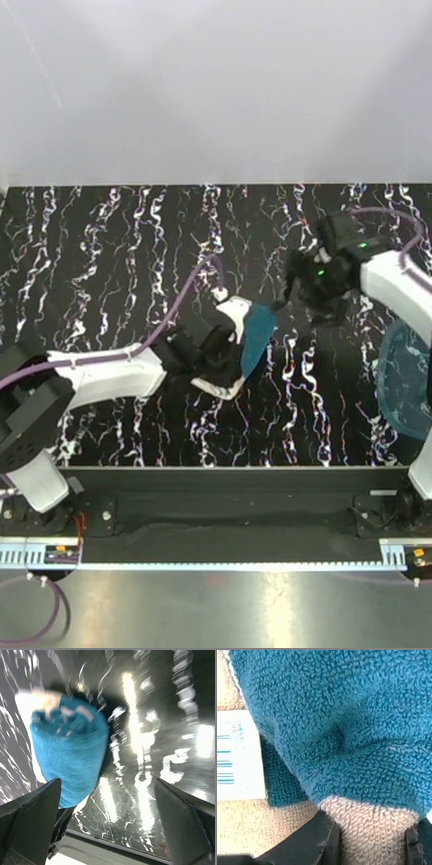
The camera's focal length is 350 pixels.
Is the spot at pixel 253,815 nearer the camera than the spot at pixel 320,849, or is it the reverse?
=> The spot at pixel 320,849
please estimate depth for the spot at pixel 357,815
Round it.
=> 10 centimeters
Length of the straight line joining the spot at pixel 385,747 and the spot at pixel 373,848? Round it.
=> 3 centimeters
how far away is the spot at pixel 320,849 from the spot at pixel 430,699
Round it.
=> 5 centimeters
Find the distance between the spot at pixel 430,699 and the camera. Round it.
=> 10 centimeters
